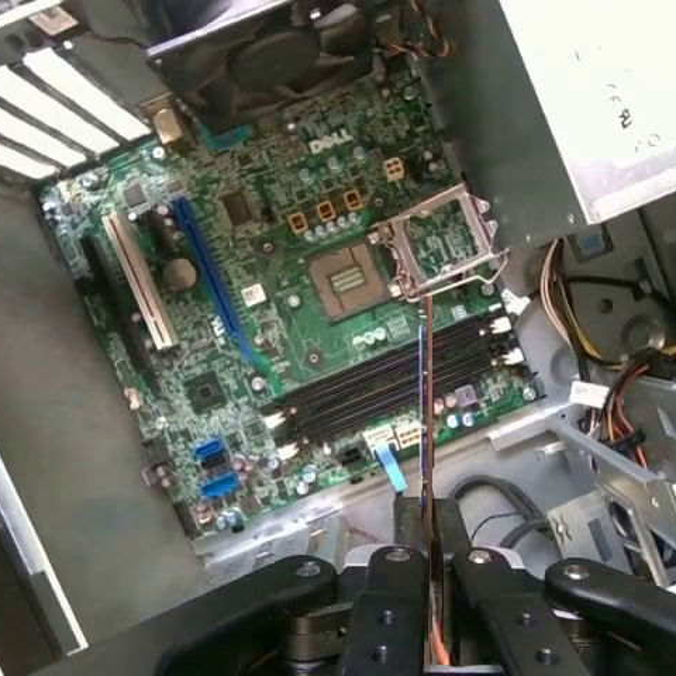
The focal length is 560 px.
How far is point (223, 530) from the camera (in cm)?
35.5
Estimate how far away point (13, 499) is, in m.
0.198
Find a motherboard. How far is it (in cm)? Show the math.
Location: (248, 288)
Edge pixels: (239, 143), (367, 474)
Size in the image = sqrt((367 - 239)^2 + (474 - 143)^2) = 355 px
True size: about 22.2 cm
Distance from the camera = focal length * true size / size in the image = 560 * 22.2 / 355 = 35.0 cm
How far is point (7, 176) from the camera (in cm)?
31.5
